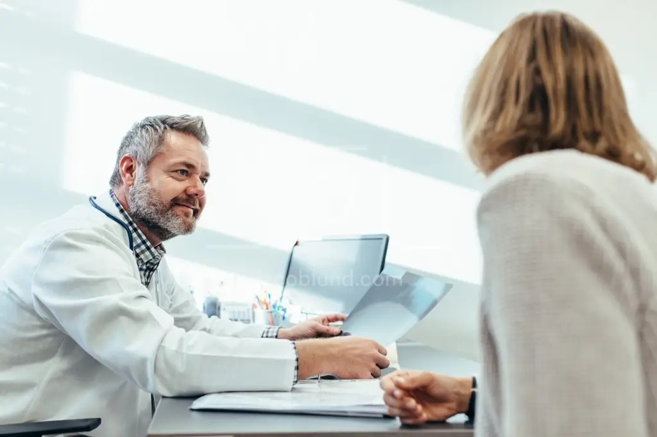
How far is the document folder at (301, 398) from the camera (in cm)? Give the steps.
Edges: (192, 403), (384, 403)
Real span: about 31.6 cm
Span in the image = 384 - 192 = 192 px
Focal length: about 590 px
Depth = focal length * real span / span in the image = 590 * 31.6 / 192 = 97.1 cm
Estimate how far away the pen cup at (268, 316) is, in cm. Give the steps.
Edges: (253, 316), (283, 319)
Real span: about 10.9 cm
Span in the image = sqrt((283 - 253)^2 + (319 - 316)^2) = 30 px
Depth = focal length * real span / span in the image = 590 * 10.9 / 30 = 214.4 cm
